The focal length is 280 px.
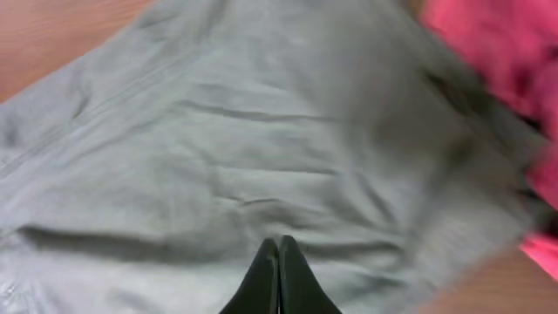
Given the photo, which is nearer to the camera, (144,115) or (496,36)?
(496,36)

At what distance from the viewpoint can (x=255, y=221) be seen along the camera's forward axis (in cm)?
23.2

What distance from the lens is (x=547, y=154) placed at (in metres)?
0.17

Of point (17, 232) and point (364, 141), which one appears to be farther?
point (17, 232)

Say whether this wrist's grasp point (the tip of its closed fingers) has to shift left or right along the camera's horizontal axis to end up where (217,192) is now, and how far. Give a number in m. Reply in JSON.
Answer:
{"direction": "left", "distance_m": 0.051}

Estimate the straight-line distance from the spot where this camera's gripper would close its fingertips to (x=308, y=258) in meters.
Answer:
0.13

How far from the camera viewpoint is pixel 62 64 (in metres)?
0.31

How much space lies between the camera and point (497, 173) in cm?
18.4

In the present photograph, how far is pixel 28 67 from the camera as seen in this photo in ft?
1.06

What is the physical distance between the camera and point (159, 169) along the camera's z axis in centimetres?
26.3

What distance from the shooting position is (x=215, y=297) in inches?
9.41

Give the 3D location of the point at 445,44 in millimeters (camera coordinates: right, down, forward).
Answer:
(116, -77, 192)

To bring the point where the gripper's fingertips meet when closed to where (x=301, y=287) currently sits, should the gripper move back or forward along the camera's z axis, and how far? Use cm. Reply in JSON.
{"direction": "back", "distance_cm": 3.3}

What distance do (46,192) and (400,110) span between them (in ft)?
1.19

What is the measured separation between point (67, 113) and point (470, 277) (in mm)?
392

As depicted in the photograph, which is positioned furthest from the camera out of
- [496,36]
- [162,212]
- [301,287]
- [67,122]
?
[67,122]

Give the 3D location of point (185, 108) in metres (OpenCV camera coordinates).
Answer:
(-0.083, -0.043, 0.258)

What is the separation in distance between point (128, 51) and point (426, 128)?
0.920ft

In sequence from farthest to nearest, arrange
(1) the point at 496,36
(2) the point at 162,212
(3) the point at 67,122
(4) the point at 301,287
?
(3) the point at 67,122 → (2) the point at 162,212 → (1) the point at 496,36 → (4) the point at 301,287

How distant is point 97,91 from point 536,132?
0.37 metres

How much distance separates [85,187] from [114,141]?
0.196 ft

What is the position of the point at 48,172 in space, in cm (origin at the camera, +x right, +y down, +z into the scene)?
(-24.8, 1.8, 30.5)

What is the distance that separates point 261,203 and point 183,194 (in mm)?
75

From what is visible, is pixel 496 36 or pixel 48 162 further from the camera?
pixel 48 162

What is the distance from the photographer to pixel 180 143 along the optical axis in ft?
0.84

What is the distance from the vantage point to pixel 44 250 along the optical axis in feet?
0.99

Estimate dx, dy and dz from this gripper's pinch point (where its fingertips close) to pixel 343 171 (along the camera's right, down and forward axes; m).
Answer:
(0.051, -0.023, 0.119)
